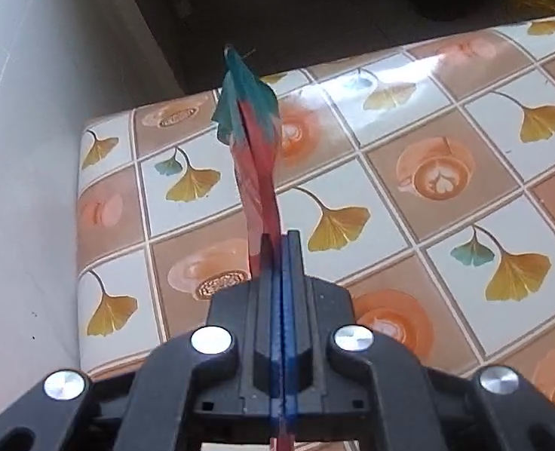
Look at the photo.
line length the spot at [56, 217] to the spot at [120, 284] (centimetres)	11.1
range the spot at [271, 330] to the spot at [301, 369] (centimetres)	1.3
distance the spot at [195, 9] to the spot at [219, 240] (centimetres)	122.3
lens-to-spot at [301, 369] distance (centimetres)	8.2
